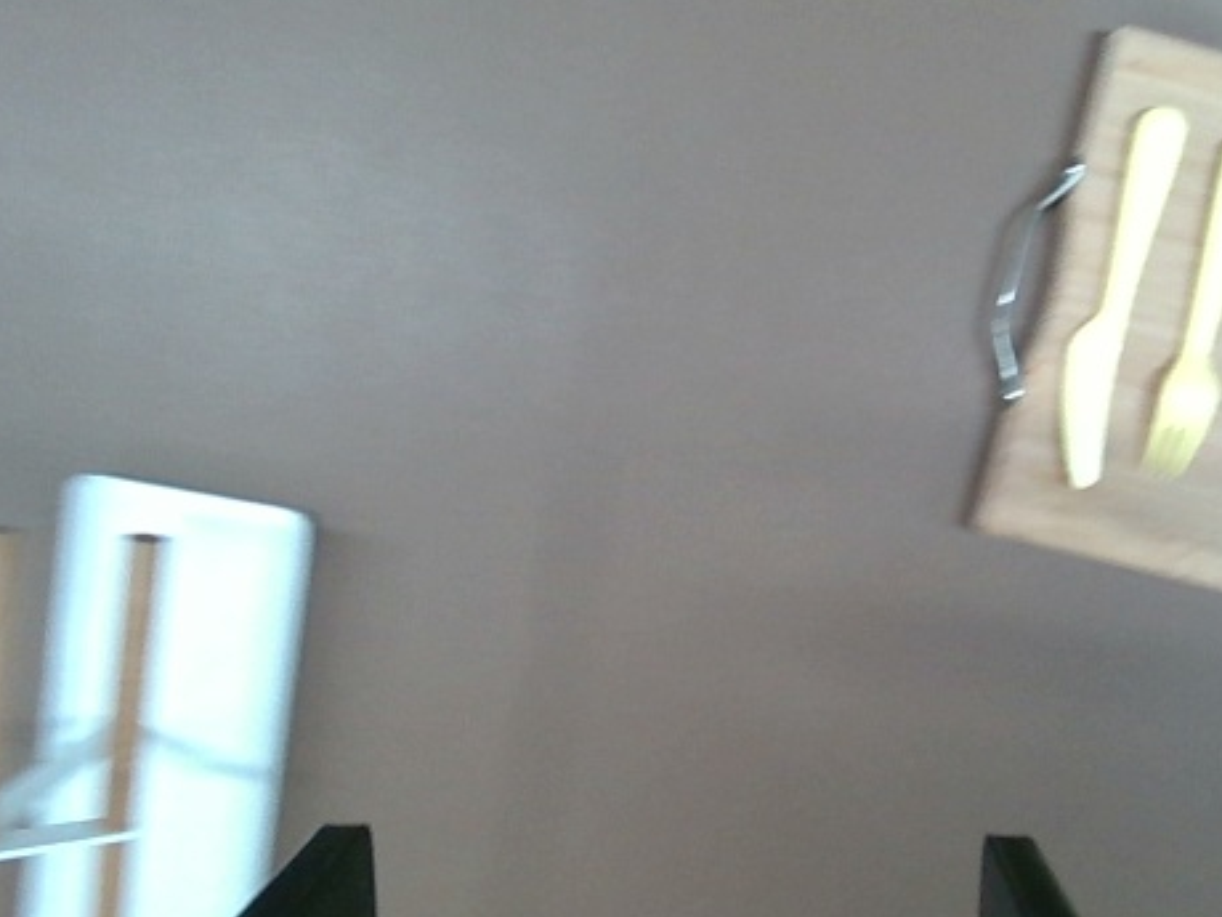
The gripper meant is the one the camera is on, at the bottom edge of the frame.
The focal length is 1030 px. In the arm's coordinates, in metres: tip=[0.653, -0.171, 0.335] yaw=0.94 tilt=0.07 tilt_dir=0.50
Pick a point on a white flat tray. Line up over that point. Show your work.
White flat tray: pixel (219, 625)
Where the gripper would land: (681, 551)
Error right in the image ≈ -0.221 m
Error up in the image ≈ -0.029 m
Image right, in the arm's axes = (cos(yaw), sin(yaw)) = (cos(0.94), sin(0.94)) = (0.590, 0.808)
Image up, in the arm's axes = (-sin(yaw), cos(yaw)) = (-0.808, 0.590)
Move = error right × image right + error up × image up = -0.221 × (0.590, 0.808) + (-0.029) × (-0.808, 0.590) = (-0.107, -0.196) m
Goal = tip + move = (0.653, -0.171) + (-0.107, -0.196) = (0.546, -0.367) m
Length of the move = √((-0.107)² + (-0.196)²) = 0.223 m
Lined up before moving (within 0.02 m)? 0.223 ≥ 0.02, so no
